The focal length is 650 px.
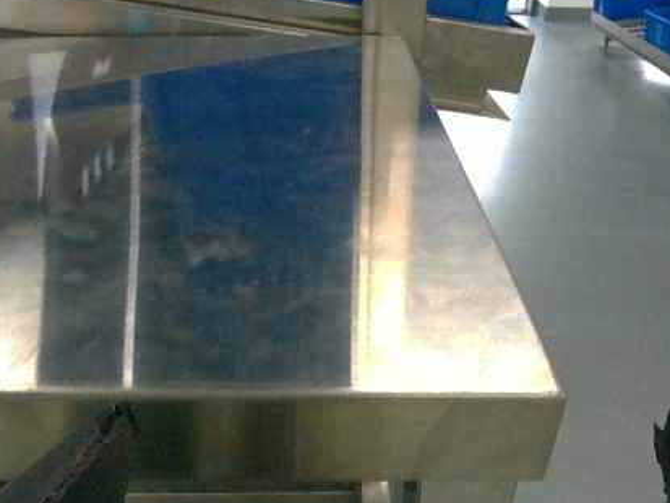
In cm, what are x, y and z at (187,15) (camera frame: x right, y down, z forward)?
(-15.9, -25.5, 70.9)

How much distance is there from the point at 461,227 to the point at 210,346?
140 millimetres

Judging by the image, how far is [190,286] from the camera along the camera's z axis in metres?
0.260

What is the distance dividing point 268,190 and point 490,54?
490 mm

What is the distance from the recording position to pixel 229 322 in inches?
9.37

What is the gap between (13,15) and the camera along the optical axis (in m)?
0.694

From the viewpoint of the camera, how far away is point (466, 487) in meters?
0.241

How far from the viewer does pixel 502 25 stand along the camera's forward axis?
0.763 metres

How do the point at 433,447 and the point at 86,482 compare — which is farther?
the point at 433,447

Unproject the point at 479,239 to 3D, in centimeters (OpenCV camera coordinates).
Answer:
(6.6, -0.5, 29.8)

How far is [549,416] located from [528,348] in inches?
1.08

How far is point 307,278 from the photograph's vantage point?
0.875 feet

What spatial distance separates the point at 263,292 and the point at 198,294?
25 mm

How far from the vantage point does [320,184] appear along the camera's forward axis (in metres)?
0.360

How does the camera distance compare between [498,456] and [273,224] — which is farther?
[273,224]

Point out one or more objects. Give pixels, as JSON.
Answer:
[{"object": "tabletop", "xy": [210, 197]}]

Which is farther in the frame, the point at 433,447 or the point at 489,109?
the point at 489,109

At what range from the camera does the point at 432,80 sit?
0.763m
